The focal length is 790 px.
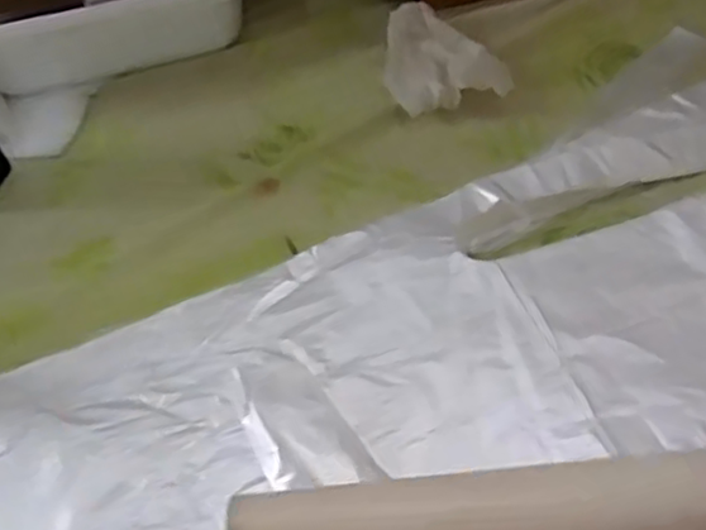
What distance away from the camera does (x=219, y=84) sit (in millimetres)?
727

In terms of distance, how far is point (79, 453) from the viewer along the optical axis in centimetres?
49.1

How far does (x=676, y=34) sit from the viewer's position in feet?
2.187

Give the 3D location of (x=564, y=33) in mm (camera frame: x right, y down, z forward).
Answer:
(191, -208, 700)

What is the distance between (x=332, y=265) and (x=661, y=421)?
23.7cm

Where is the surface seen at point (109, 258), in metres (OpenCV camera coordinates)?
(-0.180, -0.005, 0.616)

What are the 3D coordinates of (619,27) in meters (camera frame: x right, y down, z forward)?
(0.238, -0.213, 0.691)

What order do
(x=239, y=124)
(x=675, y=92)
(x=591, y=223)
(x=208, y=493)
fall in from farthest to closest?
(x=239, y=124) → (x=675, y=92) → (x=591, y=223) → (x=208, y=493)

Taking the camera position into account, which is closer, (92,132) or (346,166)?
(346,166)

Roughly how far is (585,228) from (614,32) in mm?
232

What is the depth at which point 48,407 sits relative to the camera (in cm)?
51.2

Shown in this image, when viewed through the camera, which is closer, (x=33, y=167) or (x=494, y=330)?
(x=494, y=330)

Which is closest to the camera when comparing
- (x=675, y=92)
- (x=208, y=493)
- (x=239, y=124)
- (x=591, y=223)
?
(x=208, y=493)

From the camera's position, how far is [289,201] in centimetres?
62.5

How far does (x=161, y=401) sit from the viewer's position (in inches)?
19.72

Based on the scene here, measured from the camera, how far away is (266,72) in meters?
0.731

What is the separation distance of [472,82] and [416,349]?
0.808 ft

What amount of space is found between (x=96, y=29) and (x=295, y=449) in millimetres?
440

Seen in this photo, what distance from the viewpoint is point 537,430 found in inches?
17.43

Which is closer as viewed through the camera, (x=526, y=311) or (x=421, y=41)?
(x=526, y=311)

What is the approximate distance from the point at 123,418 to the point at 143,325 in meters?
0.068

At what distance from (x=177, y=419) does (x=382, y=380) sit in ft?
0.412

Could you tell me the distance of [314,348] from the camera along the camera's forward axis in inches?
19.99
